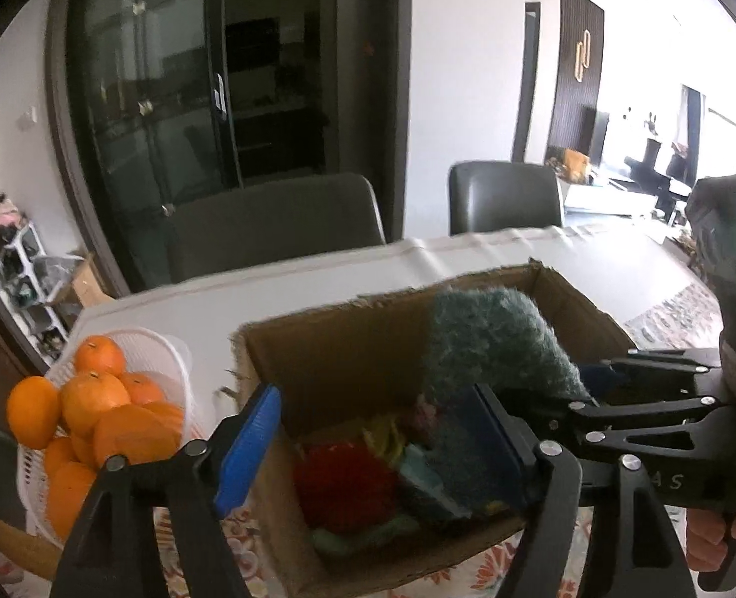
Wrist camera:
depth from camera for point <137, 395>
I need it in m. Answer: 0.222 m
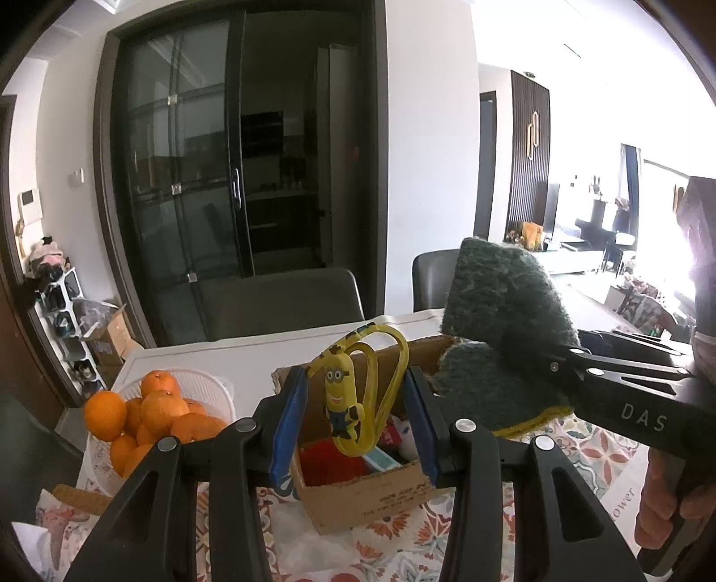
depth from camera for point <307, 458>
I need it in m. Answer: 0.270 m
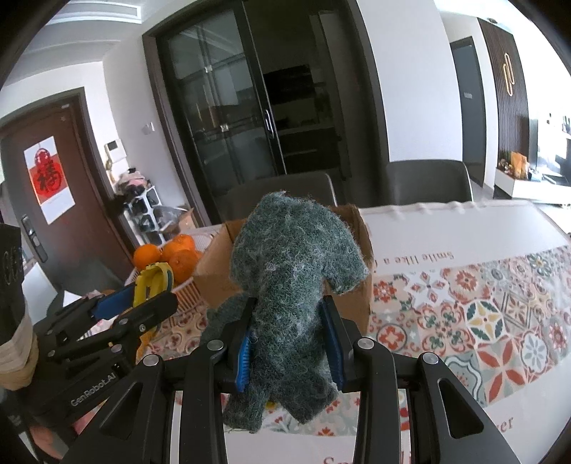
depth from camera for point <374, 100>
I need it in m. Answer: 1.069 m
